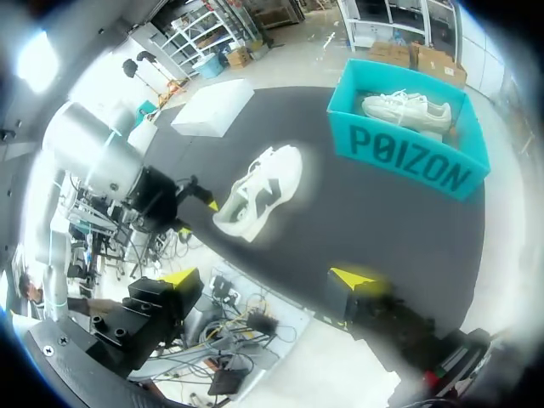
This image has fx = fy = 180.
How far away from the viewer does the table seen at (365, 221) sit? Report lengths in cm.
37 centimetres
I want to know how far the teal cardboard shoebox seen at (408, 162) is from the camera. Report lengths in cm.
30 centimetres
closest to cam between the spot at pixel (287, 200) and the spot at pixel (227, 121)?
the spot at pixel (287, 200)
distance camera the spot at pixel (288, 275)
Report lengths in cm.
40 centimetres
